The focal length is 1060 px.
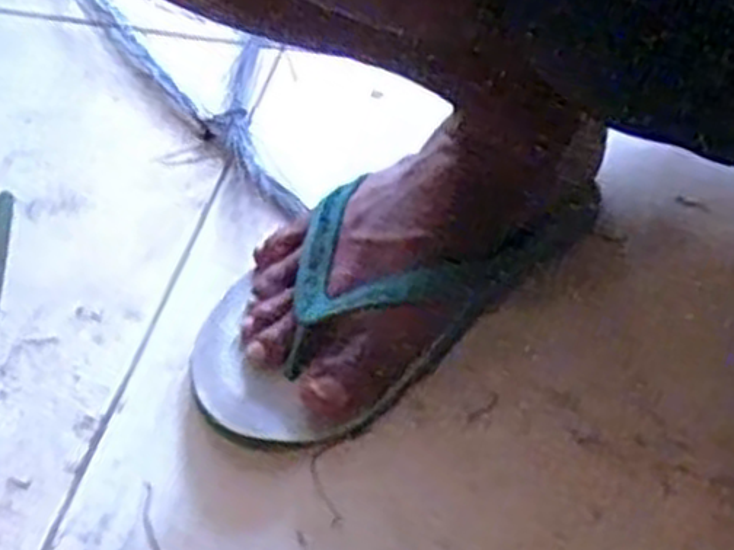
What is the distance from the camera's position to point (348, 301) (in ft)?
1.755

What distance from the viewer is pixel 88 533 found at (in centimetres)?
49.6

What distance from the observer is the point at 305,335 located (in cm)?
53.7

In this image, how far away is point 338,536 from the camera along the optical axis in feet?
1.621

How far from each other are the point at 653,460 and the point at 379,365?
139 mm

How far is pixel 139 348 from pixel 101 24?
29.2cm

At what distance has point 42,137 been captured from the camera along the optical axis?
0.682 metres

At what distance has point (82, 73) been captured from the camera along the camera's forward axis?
2.366ft

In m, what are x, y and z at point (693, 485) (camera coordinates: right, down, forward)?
(0.152, 0.098, 0.511)

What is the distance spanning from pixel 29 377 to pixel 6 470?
0.182 feet

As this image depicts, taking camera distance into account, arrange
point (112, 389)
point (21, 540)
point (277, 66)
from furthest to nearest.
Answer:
point (277, 66) > point (112, 389) > point (21, 540)

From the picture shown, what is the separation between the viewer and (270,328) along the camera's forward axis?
1.797ft

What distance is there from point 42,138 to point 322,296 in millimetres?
257

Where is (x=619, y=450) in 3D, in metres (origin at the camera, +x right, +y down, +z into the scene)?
(0.122, 0.085, 0.531)

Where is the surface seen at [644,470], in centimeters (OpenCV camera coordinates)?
(13.2, 9.3, 52.1)

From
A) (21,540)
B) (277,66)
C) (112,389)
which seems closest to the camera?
(21,540)

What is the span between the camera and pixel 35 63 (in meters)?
0.729

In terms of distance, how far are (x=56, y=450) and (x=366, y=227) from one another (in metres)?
0.195

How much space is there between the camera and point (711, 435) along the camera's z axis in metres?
0.531

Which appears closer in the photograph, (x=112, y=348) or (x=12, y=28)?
(x=112, y=348)

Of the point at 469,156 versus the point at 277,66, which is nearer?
the point at 469,156

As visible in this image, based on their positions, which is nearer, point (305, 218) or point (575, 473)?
point (575, 473)
